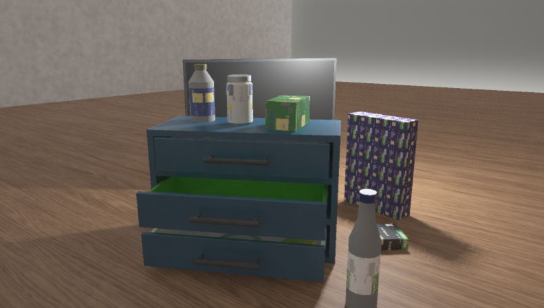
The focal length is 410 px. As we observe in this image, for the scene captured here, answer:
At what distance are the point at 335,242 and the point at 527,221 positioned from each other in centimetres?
63.4

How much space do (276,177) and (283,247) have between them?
0.529 feet

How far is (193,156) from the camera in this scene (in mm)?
926

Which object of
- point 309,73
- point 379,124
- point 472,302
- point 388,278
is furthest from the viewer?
point 309,73

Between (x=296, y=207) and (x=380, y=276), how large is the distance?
0.263 meters

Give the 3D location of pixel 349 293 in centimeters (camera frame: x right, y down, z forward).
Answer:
(14.7, 26.5, 77.7)

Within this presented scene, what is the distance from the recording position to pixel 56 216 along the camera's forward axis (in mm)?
1216

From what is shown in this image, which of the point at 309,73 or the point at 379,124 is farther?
the point at 309,73

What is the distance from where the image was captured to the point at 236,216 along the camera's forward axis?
0.834m

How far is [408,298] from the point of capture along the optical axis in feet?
2.685

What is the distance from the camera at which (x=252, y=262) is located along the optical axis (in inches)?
33.90

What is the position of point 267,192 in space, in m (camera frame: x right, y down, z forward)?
(-0.010, 0.097, 1.021)

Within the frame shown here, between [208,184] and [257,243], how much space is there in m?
0.257

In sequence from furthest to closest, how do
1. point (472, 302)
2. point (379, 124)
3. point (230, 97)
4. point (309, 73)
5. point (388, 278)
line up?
point (309, 73)
point (379, 124)
point (230, 97)
point (388, 278)
point (472, 302)

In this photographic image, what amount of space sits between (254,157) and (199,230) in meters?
0.195

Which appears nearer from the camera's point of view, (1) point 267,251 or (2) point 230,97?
(1) point 267,251

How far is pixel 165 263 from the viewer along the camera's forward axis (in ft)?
2.942

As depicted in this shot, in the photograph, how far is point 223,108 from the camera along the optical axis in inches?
55.41

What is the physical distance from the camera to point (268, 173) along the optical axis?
0.908 metres

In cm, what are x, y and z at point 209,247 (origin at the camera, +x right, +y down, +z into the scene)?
(-13.2, 19.7, 86.9)

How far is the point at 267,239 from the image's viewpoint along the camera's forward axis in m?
1.029

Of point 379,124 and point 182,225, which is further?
point 379,124

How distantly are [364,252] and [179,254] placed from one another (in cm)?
39.6
